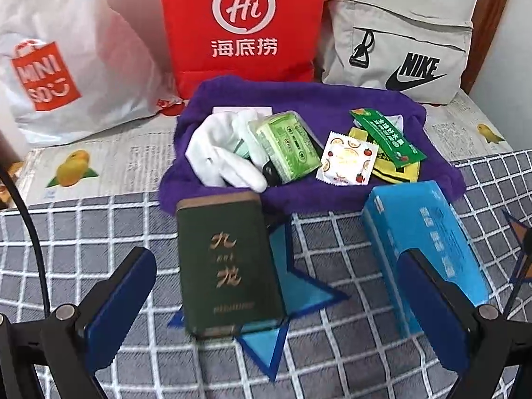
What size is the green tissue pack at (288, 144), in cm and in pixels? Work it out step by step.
True span ≈ 8.1 cm
Endpoints: (272, 116), (306, 175)
Span in pixels = sqrt((306 - 272)^2 + (175 - 116)^2) = 68 px
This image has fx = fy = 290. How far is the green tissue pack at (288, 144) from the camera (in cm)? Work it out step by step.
Depth = focal length * true span / span in pixels = 290 * 8.1 / 68 = 34.5 cm
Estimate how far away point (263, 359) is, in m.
0.222
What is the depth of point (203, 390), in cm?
19.2
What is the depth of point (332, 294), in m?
0.267
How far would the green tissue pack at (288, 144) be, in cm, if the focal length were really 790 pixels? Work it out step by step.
Depth = focal length * true span / span in pixels = 790 * 8.1 / 68 = 94.1 cm
